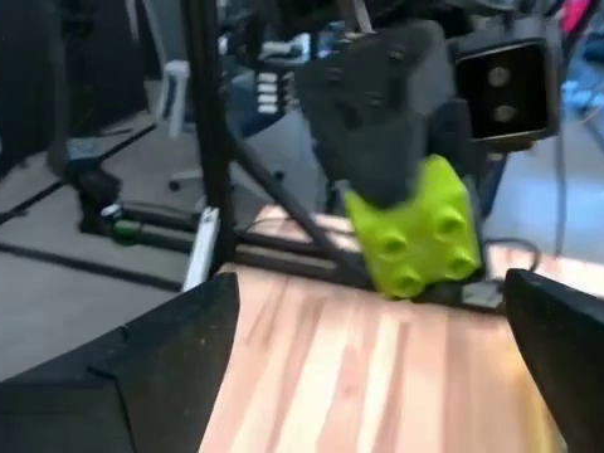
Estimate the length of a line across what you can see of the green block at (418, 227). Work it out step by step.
Real size ≈ 3.0 cm
Endpoints: (362, 248), (471, 208)
Apparent size = √((471 - 362)² + (248 - 208)²) = 116 px
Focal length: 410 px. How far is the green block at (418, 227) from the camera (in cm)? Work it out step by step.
Distance from the camera = focal length × real size / apparent size = 410 × 3.0 / 116 = 10.6 cm
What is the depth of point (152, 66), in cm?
358.9
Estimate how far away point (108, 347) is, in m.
0.065
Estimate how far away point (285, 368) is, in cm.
53.3
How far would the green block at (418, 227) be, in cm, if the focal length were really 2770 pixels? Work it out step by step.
Distance from the camera = focal length × real size / apparent size = 2770 × 3.0 / 116 = 71.6 cm
